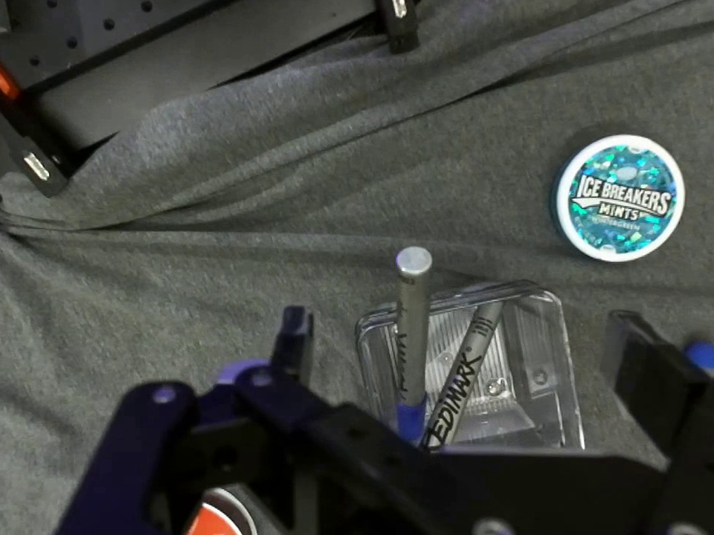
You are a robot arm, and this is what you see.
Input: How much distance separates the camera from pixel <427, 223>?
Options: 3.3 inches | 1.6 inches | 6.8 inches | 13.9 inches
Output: 13.9 inches
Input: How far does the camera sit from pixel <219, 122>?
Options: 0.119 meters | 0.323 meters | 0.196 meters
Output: 0.323 meters
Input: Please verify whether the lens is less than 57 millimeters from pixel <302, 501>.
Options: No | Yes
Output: No
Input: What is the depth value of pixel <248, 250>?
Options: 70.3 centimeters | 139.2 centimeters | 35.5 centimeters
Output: 35.5 centimeters
